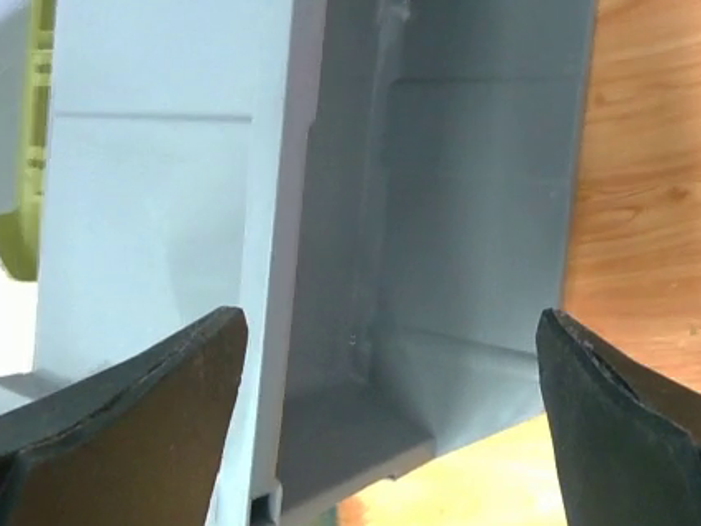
<question>Is the large container at column 382, row 232 sitting left or right of the fingertips?</question>
<answer>Left</answer>
